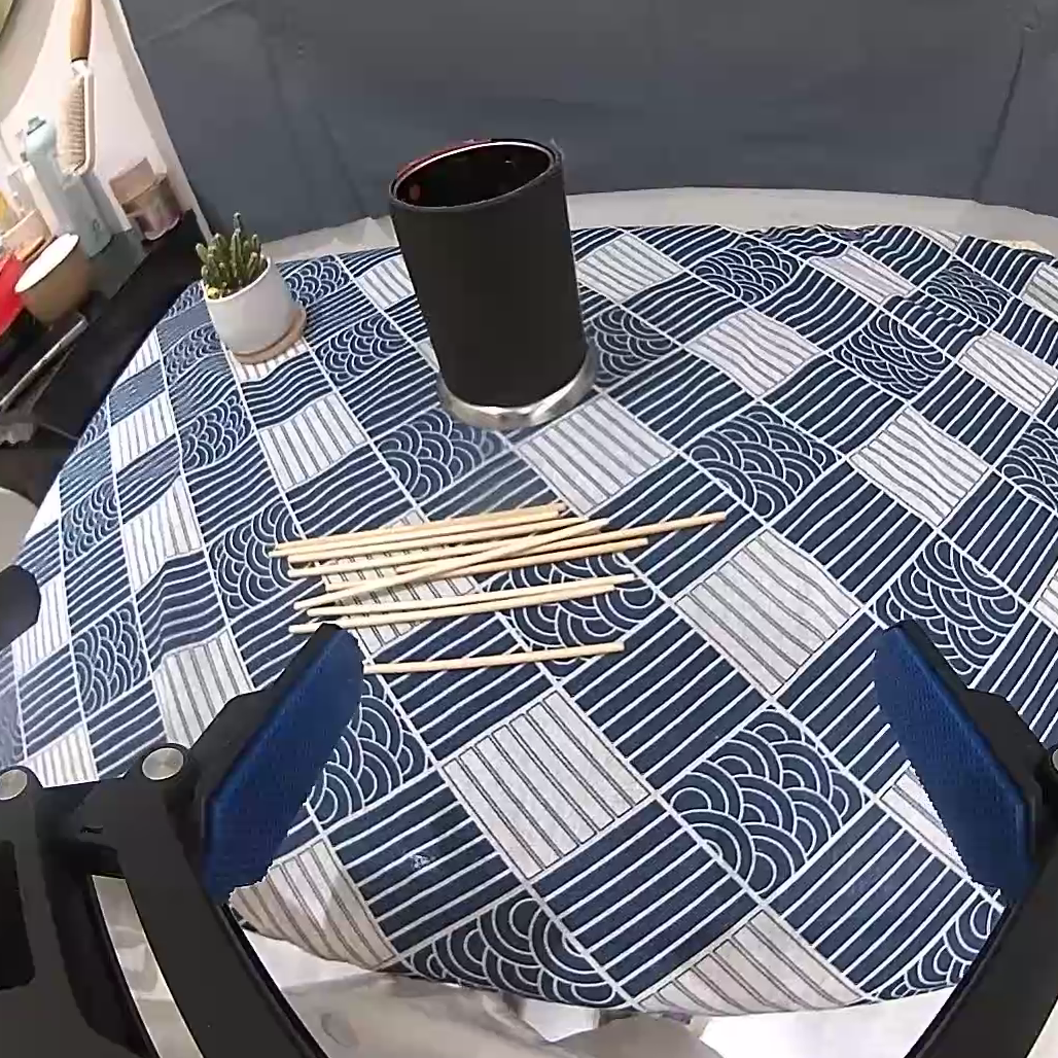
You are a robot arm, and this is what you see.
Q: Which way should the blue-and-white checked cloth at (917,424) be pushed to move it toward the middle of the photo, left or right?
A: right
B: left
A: B: left
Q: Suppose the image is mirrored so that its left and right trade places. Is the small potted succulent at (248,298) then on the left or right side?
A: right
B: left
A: A: right
